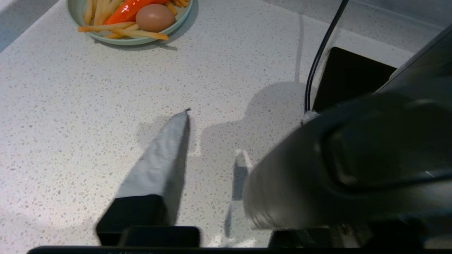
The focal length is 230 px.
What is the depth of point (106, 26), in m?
0.346
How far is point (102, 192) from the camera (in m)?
0.274
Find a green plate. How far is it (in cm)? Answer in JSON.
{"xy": [76, 12], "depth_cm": 36.6}
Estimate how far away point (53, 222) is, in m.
0.257
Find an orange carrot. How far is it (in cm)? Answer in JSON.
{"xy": [124, 14], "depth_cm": 36.0}
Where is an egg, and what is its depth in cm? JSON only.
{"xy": [156, 18], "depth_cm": 34.7}
